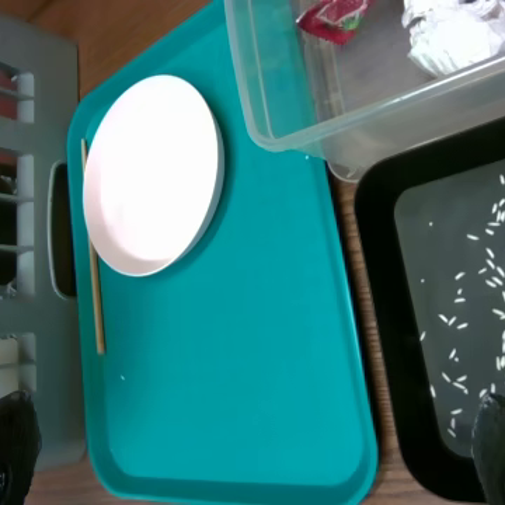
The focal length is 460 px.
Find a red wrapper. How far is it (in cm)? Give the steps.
Location: (319, 23)
Opposite edges: (298, 22), (358, 22)
Size in the image = 358 − 298 = 60 px
True size ≈ 4.2 cm
Depth = focal length × true size ÷ size in the image = 460 × 4.2 ÷ 60 = 32.2 cm
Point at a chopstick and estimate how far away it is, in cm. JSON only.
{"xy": [94, 258], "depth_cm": 48.2}
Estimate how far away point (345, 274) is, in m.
0.303
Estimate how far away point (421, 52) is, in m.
0.258
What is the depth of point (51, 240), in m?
0.484
